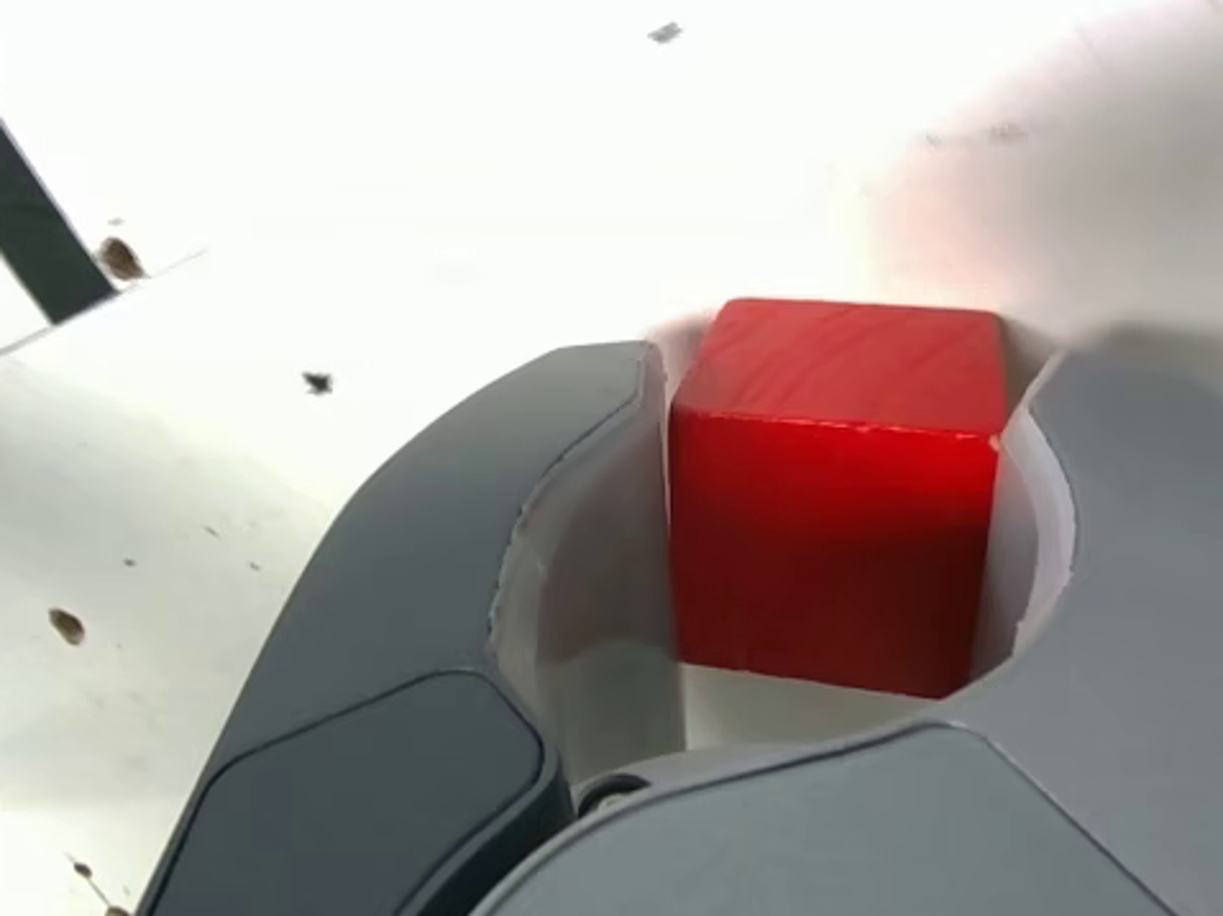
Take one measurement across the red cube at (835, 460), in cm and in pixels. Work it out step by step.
True size ≈ 5.4 cm
Endpoints: (821, 681), (846, 303)
Size in the image = √((846 − 821)² + (681 − 303)²) = 379 px
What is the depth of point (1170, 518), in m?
0.08
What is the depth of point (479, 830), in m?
0.07
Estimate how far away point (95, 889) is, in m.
0.29
